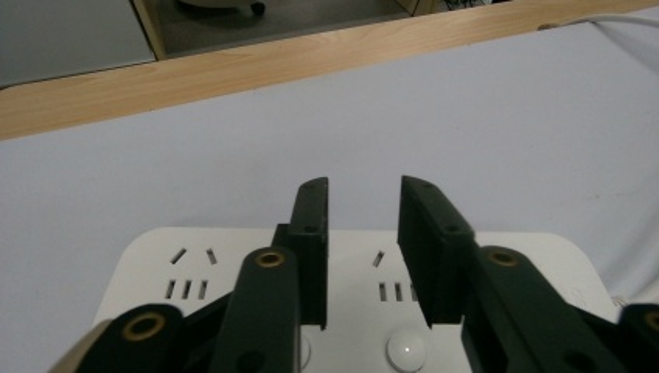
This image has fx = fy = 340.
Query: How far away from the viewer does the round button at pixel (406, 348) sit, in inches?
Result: 4.8 inches.
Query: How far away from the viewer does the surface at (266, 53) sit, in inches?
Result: 12.8 inches.
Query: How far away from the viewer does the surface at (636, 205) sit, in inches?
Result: 8.1 inches.
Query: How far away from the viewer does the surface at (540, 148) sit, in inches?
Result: 9.2 inches.
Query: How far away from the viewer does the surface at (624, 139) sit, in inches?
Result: 9.5 inches.
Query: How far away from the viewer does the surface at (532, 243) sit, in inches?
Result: 5.9 inches.
